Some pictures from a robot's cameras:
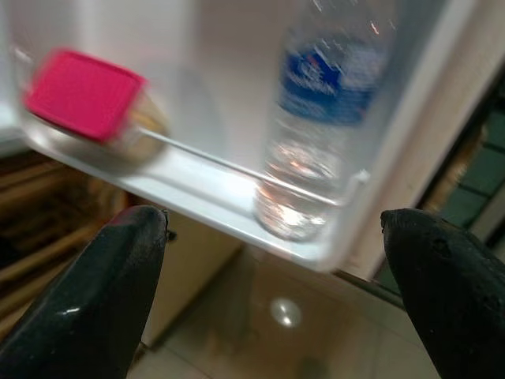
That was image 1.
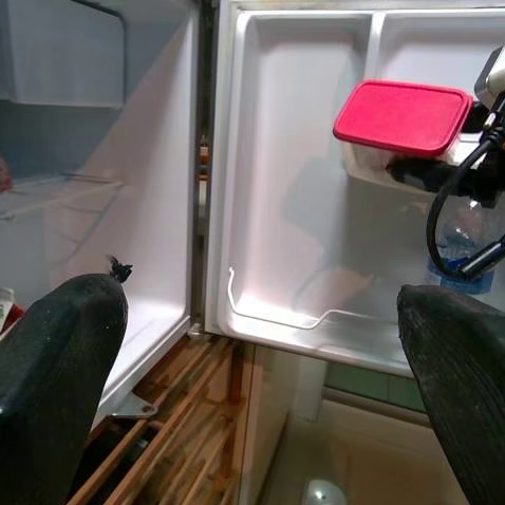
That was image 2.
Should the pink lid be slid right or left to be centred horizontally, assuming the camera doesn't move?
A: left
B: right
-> A: left
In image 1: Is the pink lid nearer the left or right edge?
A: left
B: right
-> A: left
